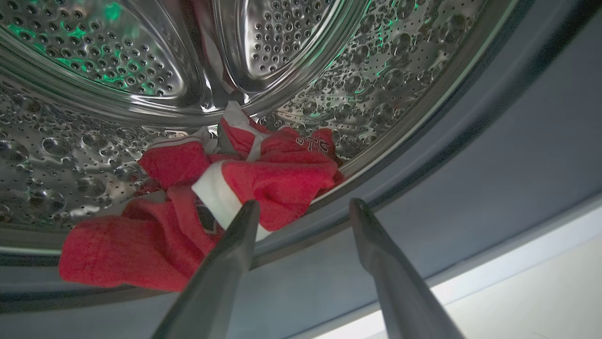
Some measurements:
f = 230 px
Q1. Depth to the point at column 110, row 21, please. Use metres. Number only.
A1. 0.240

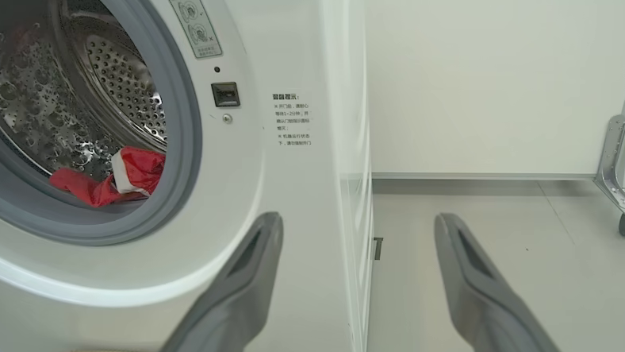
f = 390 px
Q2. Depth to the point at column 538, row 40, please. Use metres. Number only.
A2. 0.727

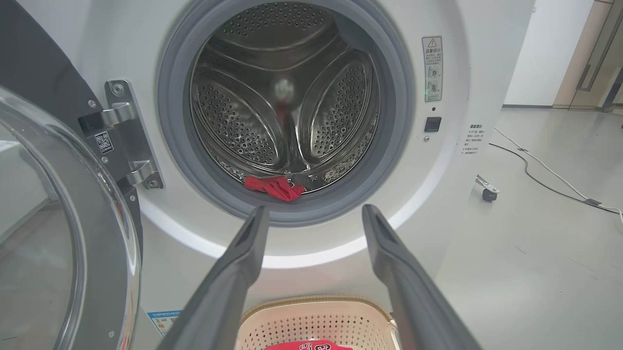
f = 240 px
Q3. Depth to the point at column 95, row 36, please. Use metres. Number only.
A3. 0.221

